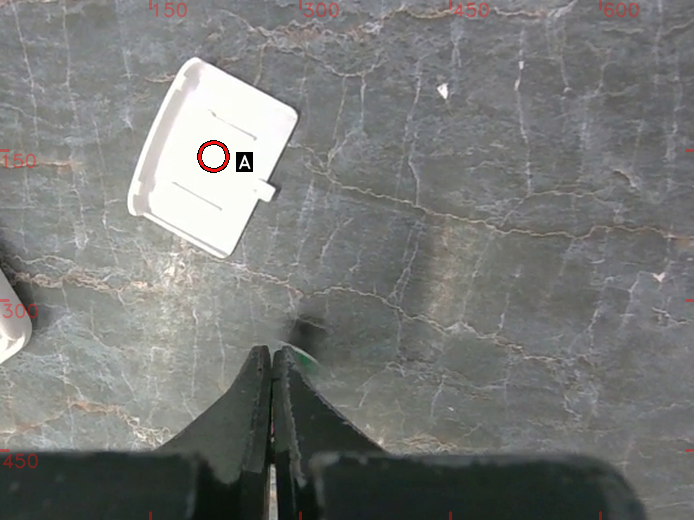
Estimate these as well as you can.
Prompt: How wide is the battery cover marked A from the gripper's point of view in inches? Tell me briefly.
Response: That'd be about 1.6 inches.

